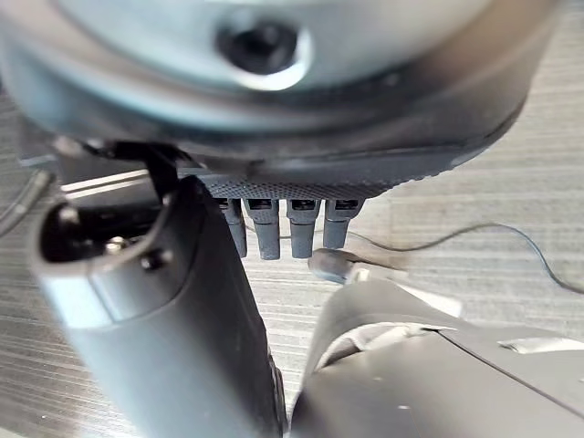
When you look at this picture and think about how far things are from the camera, which would you say is nearer, pixel (559, 242) or pixel (444, 146)? -> Pixel (444, 146) is nearer.
I need to know which of pixel (397, 397) and pixel (400, 269) is farther from the camera. -> I'd go with pixel (400, 269).
Taking depth into account, what's the distance between pixel (559, 242) and pixel (21, 402), in cm? -> I get 158.3 cm.
